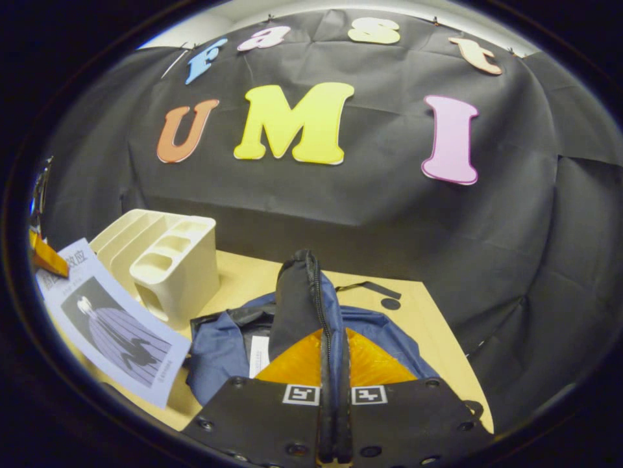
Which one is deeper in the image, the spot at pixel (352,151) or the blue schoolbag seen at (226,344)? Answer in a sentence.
Seen from the camera, of the blue schoolbag seen at (226,344) and the spot at pixel (352,151) the further one is the spot at pixel (352,151).

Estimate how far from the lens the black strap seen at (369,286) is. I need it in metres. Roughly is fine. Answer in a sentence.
The camera is separated from the black strap seen at (369,286) by 0.58 metres.

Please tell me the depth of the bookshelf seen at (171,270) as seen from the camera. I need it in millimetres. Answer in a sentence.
Measured from the camera, the bookshelf seen at (171,270) is 299 millimetres away.

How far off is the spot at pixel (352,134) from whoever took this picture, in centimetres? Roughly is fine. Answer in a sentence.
The range from the camera to the spot at pixel (352,134) is 52 centimetres.

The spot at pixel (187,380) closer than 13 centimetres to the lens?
no

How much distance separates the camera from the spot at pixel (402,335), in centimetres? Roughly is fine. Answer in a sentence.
The spot at pixel (402,335) has a depth from the camera of 32 centimetres.

